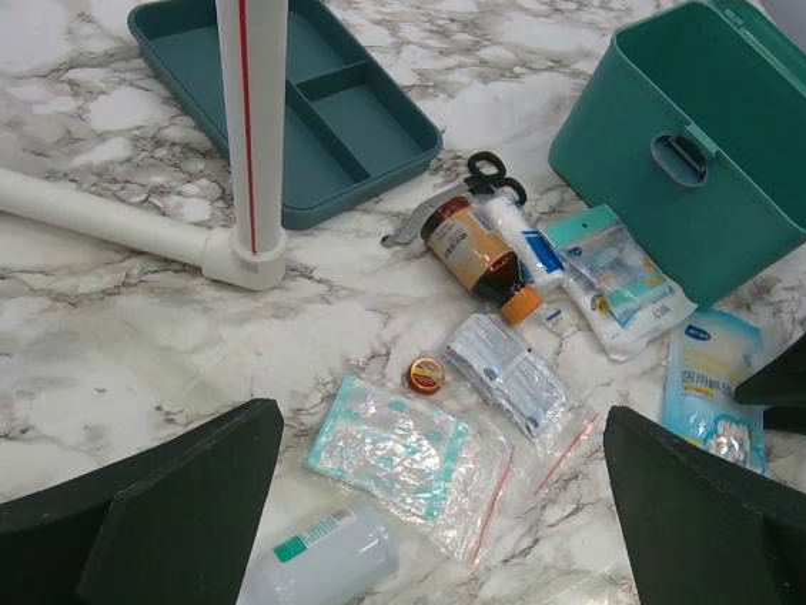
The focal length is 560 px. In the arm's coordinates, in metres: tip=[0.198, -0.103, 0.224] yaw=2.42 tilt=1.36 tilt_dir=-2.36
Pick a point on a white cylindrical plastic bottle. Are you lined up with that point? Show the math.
White cylindrical plastic bottle: at (328, 564)
Where the gripper would land if lowered vertically: (347, 526)
Offset right in the picture ≈ -0.008 m
Offset up in the picture ≈ -0.019 m
Picture right, in the arm's axes = (cos(yaw), sin(yaw)) = (cos(2.42), sin(2.42)) = (-0.751, 0.661)
Picture up, in the arm's axes = (-sin(yaw), cos(yaw)) = (-0.661, -0.751)
Move = offset right * picture right + offset up * picture up = -0.008 * (-0.751, 0.661) + (-0.019) * (-0.661, -0.751) = (0.019, 0.009) m
New position = tip + move = (0.198, -0.103) + (0.019, 0.009) = (0.217, -0.094) m
Distance to move = sqrt(0.019^2 + 0.009^2) = 0.021 m
Lined up (within 0.02 m)? 0.021 >= 0.02, so no
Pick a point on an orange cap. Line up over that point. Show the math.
Orange cap: at (521, 306)
Where the gripper would land if lowered vertically: (347, 526)
Offset right in the picture ≈ 0.112 m
Offset up in the picture ≈ 0.161 m
Picture right, in the arm's axes = (cos(yaw), sin(yaw)) = (cos(2.42), sin(2.42)) = (-0.751, 0.661)
Picture up, in the arm's axes = (-sin(yaw), cos(yaw)) = (-0.661, -0.751)
Move = offset right * picture right + offset up * picture up = 0.112 * (-0.751, 0.661) + 0.161 * (-0.661, -0.751) = (-0.191, -0.047) m
New position = tip + move = (0.198, -0.103) + (-0.191, -0.047) = (0.007, -0.150) m
Distance to move = sqrt((-0.191)^2 + (-0.047)^2) = 0.197 m
Already lined up (within 0.02 m)? 0.197 >= 0.02, so no
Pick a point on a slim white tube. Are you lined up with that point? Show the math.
Slim white tube: at (251, 24)
Where the gripper would land if lowered vertically: (347, 526)
Offset right in the picture ≈ -0.071 m
Offset up in the picture ≈ 0.147 m
Picture right, in the arm's axes = (cos(yaw), sin(yaw)) = (cos(2.42), sin(2.42)) = (-0.751, 0.661)
Picture up, in the arm's axes = (-sin(yaw), cos(yaw)) = (-0.661, -0.751)
Move = offset right * picture right + offset up * picture up = -0.071 * (-0.751, 0.661) + 0.147 * (-0.661, -0.751) = (-0.044, -0.157) m
New position = tip + move = (0.198, -0.103) + (-0.044, -0.157) = (0.154, -0.260) m
Distance to move = sqrt((-0.044)^2 + (-0.157)^2) = 0.163 m
Lined up (within 0.02 m)? 0.163 >= 0.02, so no
